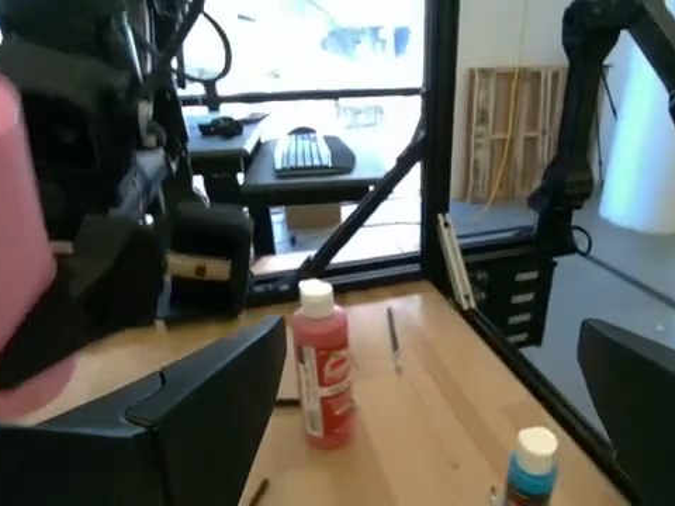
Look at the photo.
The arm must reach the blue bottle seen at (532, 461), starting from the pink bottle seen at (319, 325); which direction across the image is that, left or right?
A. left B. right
B. right
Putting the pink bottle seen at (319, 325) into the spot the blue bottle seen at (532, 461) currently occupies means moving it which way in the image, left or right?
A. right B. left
A. right
